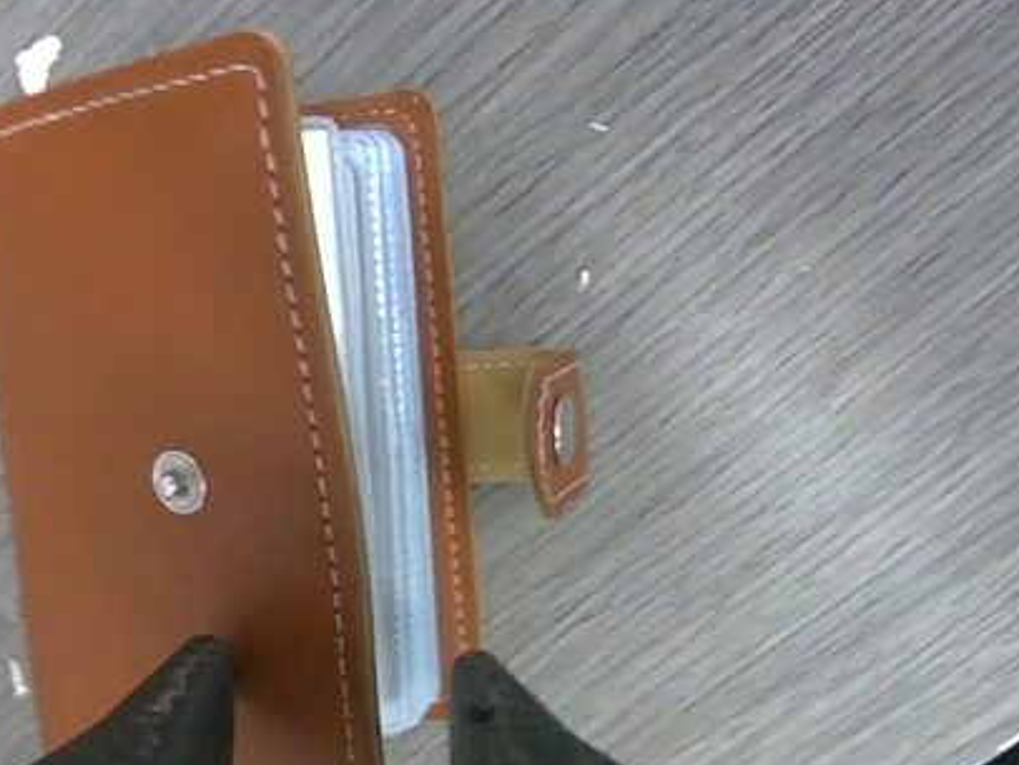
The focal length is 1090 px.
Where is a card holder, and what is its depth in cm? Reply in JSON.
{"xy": [247, 440], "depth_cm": 13.7}
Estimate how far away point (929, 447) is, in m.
0.17
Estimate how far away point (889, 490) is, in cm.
17.6
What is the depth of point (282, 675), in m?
0.14
